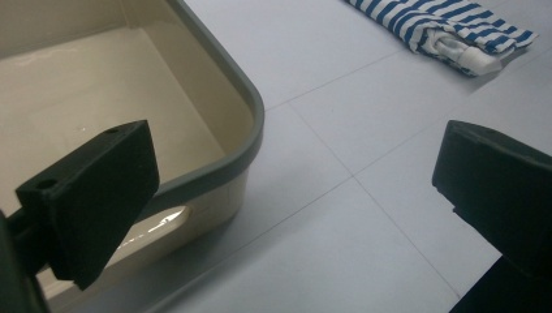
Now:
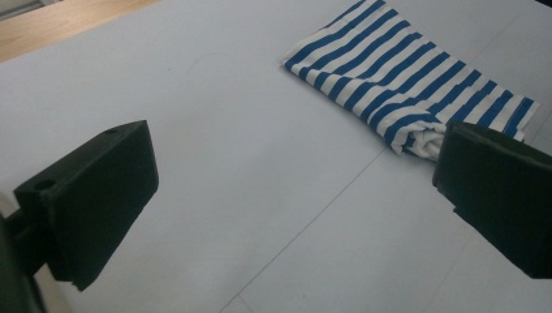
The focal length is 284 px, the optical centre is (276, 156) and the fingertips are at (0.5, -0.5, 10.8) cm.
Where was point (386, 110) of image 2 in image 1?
[407, 17]
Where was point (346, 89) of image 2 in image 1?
[380, 5]
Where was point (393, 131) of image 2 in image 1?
[412, 29]
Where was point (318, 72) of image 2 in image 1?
out of view
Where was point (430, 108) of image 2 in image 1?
[443, 18]
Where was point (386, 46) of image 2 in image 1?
out of view
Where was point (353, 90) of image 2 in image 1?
[385, 5]
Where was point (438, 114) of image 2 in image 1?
[448, 20]
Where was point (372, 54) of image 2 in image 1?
out of view
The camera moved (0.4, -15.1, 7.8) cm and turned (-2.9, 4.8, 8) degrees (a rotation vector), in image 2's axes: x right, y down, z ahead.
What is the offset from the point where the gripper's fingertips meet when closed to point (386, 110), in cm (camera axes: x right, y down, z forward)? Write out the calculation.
Same point in image 1: (407, 17)
Lens distortion: small
With the camera's turn undone = (407, 17) rotated by (2.9, -4.8, -8) degrees = (361, -12)
Disparity in y = -12 - 110 = -122 px
Pixels from centre = -12 - 156 = -168 px
Depth = (focal length × move down - pixels from centre × move ahead) / disparity = (284 × (-15.1) - (-168) × 7.8) / (-122) = (-4288.4 - (-1310.4)) / (-122) = -2978 / (-122) = 24.4 cm
Right of the camera = (x - centre x) × depth / focal length = (386 - 276) × 24.4 / 284 = 9.5 cm
Down from the camera = (y - centre y) × depth / focal length = (110 - 156) × 24.4 / 284 = -4.0 cm
From the fingertips = (right, down, depth) - fingertips = (9.5, -4.0, 24.4) - (0.5, -0.5, 10.8) = (9.0, -3.5, 13.6) cm
Between the fingers? no
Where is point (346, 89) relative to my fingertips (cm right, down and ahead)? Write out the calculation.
Same point in image 1: (380, 5)
Lens distortion: small
With the camera's turn undone = (380, 5) rotated by (2.9, -4.8, -8) degrees = (334, -22)
Disparity in y = -22 - 89 = -111 px
Pixels from centre = -22 - 156 = -178 px
Depth = (focal length × move down - pixels from centre × move ahead) / disparity = (284 × (-15.1) - (-178) × 7.8) / (-111) = (-4288.4 - (-1388.4)) / (-111) = -2900 / (-111) = 26.1 cm
Right of the camera = (x - centre x) × depth / focal length = (346 - 276) × 26.1 / 284 = 6.4 cm
Down from the camera = (y - centre y) × depth / focal length = (89 - 156) × 26.1 / 284 = -6.2 cm
From the fingertips = (right, down, depth) - fingertips = (6.4, -6.2, 26.1) - (0.5, -0.5, 10.8) = (5.9, -5.7, 15.3) cm
Between the fingers? no
